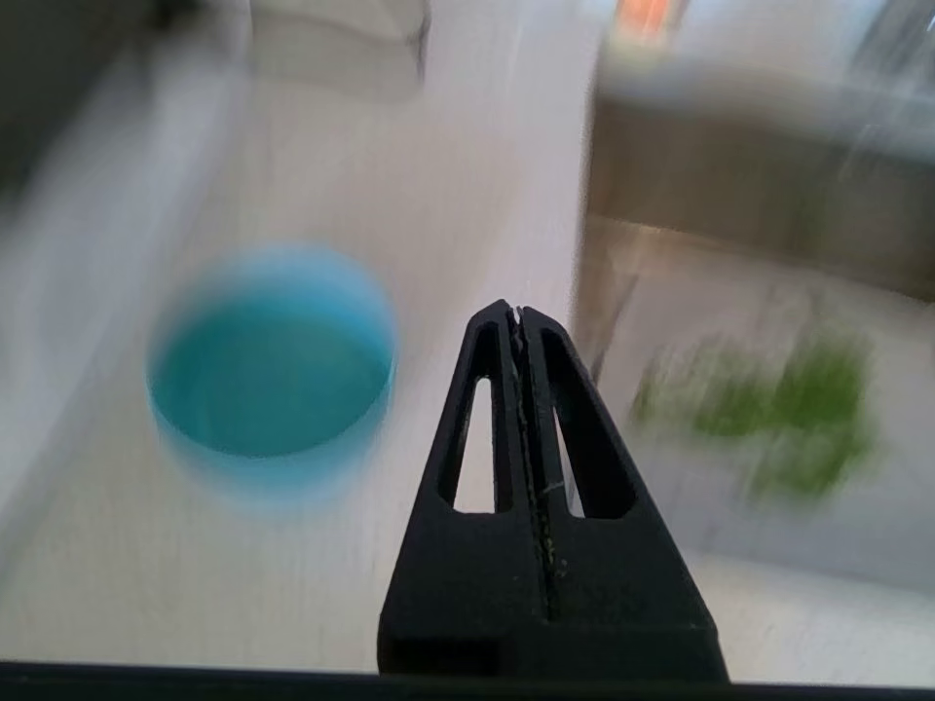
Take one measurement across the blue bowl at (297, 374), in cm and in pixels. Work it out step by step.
Actual size ≈ 11.1 cm
Edges: (155, 338), (388, 398)
Size in pixels = √((388 − 155)² + (398 − 338)²) = 241 px
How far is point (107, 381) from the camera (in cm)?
33.1
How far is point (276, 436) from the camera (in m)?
0.314
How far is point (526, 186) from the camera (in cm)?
42.6
